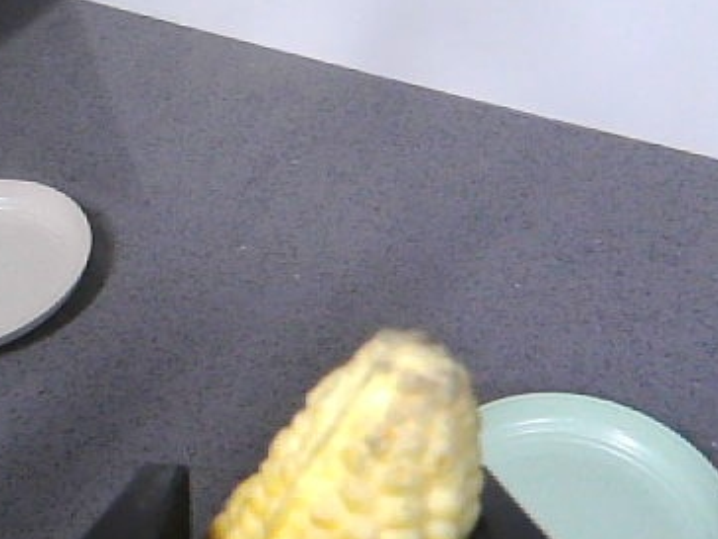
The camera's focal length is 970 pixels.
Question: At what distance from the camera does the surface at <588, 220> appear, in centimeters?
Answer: 79.2 centimeters

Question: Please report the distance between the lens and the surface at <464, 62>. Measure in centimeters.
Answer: 90.0 centimeters

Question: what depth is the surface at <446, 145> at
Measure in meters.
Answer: 0.872 meters

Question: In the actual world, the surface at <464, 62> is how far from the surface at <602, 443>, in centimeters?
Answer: 41.0 centimeters

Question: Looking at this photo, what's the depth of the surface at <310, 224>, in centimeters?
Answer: 80.4 centimeters

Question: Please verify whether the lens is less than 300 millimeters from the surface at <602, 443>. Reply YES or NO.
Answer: NO

